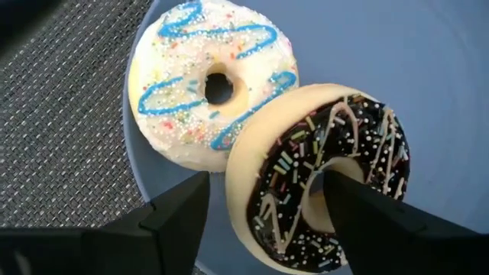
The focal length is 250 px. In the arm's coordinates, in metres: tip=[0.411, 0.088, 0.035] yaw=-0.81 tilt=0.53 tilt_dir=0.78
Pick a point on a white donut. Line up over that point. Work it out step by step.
White donut: pixel (214, 84)
Spot straight below the gripper: (269, 183)
Error right in the image ≈ -0.025 m
Error up in the image ≈ 0.049 m
Image right, in the arm's axes = (cos(yaw), sin(yaw)) = (cos(-0.81), sin(-0.81)) = (0.689, -0.724)
Image up, in the arm's axes = (-sin(yaw), cos(yaw)) = (0.724, 0.689)
Move = error right × image right + error up × image up = -0.025 × (0.689, -0.724) + 0.049 × (0.724, 0.689) = (0.018, 0.052) m
Goal = tip + move = (0.411, 0.088) + (0.018, 0.052) = (0.429, 0.140) m
Length of the move = √(0.018² + 0.052²) = 0.055 m
Lined up before the move (within 0.02 m)? 0.055 ≥ 0.02, so no
